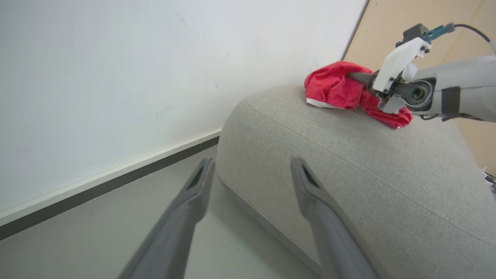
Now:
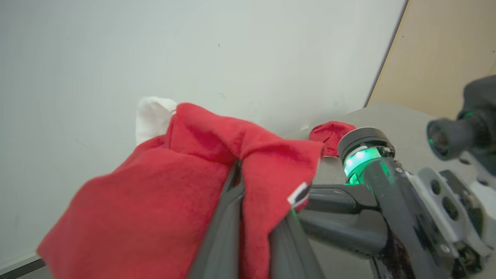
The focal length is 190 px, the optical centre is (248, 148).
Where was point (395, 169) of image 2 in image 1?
moved
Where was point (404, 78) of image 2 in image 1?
[375, 50]
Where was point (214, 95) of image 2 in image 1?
[170, 15]
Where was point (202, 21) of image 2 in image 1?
out of view
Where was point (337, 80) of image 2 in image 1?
[314, 41]
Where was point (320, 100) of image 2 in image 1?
[296, 61]
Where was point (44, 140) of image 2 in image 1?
out of view
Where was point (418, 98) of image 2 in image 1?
hidden
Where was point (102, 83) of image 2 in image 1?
out of view
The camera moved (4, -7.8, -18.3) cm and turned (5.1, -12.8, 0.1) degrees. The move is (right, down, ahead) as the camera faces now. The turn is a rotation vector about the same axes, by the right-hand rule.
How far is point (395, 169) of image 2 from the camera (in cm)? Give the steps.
In image 1: it moved, so can't triangulate
Depth by eye ≈ 12.8 cm
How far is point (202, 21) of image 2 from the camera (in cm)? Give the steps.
In image 1: out of view, so can't triangulate
Depth by eye ≈ 52.2 cm
